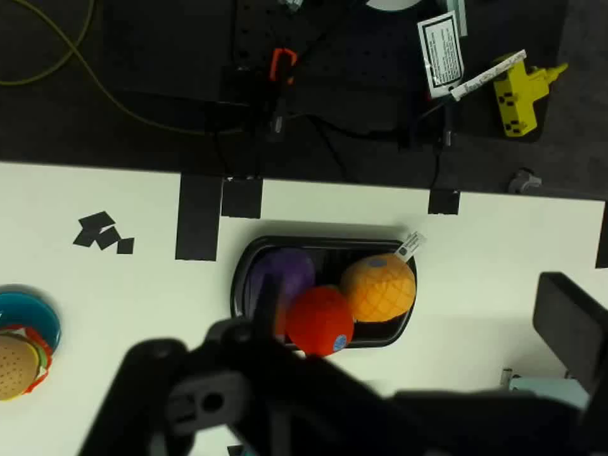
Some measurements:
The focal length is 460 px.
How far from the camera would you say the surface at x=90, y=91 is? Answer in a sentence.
Its depth is about 1269 millimetres.
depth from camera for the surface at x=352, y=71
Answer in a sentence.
Its depth is about 584 millimetres.
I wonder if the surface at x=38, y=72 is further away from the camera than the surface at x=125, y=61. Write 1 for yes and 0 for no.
1
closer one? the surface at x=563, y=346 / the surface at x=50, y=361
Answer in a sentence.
The surface at x=563, y=346 is closest.
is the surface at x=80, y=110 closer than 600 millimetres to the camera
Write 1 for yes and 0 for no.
0
